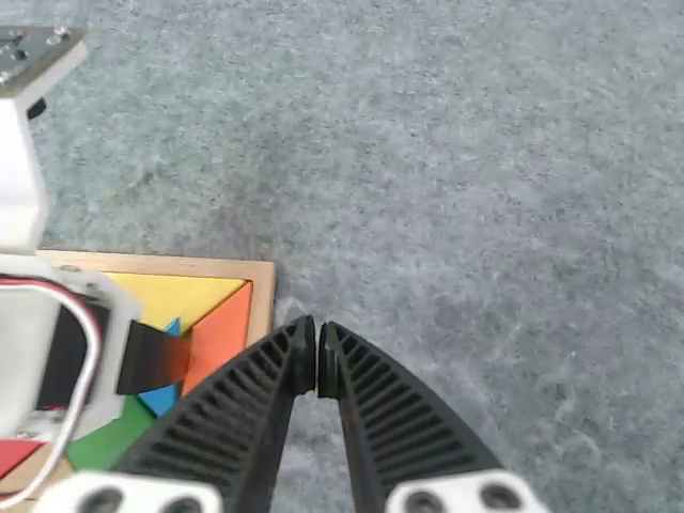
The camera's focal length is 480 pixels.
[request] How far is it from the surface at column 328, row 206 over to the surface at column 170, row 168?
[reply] Best guess: 0.093 m.
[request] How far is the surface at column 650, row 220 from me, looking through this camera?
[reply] The surface at column 650, row 220 sits about 0.259 m away.
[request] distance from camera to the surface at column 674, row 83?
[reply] About 0.293 m from the camera.
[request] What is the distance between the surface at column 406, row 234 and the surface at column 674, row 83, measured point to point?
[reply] roughly 0.194 m
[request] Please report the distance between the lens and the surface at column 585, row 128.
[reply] The surface at column 585, row 128 sits about 0.281 m away.
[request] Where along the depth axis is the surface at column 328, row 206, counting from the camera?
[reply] Estimated at 0.264 m.
